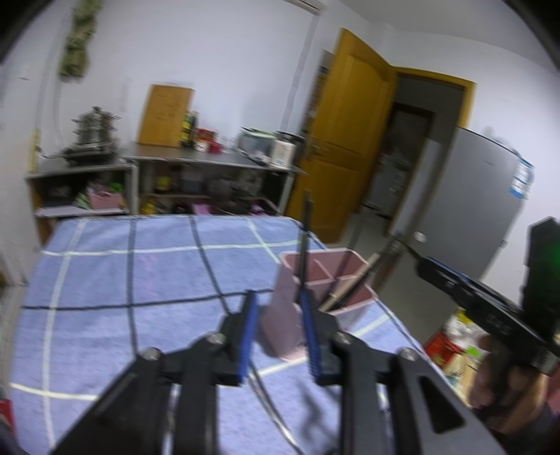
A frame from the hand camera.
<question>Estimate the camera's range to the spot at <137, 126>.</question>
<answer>approx. 46.1 inches</answer>
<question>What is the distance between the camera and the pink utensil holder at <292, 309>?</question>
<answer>approx. 10.4 inches</answer>
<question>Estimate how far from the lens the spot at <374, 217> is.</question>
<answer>approx. 143.3 inches</answer>
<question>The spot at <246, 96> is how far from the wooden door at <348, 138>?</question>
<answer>approx. 35.1 inches</answer>
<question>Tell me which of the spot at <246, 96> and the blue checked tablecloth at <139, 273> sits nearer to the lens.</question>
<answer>the blue checked tablecloth at <139, 273></answer>
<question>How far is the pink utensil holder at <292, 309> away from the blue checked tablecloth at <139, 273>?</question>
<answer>approx. 11.7 inches</answer>
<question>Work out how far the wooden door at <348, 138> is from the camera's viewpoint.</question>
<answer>approx. 65.6 inches</answer>
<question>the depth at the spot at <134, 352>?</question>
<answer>approx. 8.6 inches</answer>
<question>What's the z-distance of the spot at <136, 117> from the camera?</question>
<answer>approx. 44.6 inches</answer>
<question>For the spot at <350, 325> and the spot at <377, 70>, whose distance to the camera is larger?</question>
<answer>the spot at <377, 70></answer>
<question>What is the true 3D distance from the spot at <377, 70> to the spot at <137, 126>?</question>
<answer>approx. 77.0 inches</answer>
